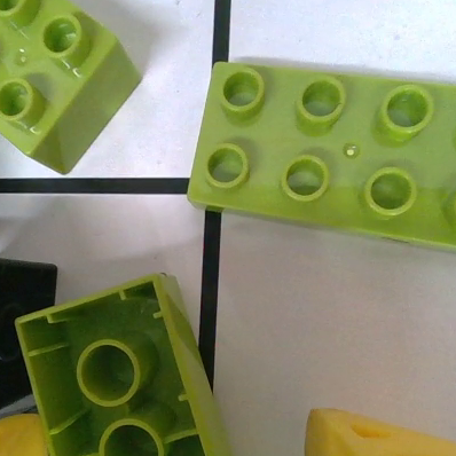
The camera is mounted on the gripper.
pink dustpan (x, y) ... Not in this picture
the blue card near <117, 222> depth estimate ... Can't see any blue card
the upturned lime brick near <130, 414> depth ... 3.6 inches
